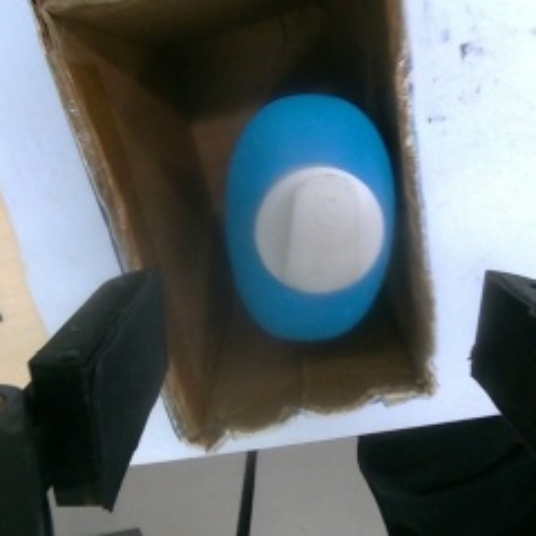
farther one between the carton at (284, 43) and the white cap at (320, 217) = carton
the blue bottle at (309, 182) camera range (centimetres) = 12.1
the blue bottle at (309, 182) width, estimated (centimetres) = 4.8
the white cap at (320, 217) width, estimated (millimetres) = 33
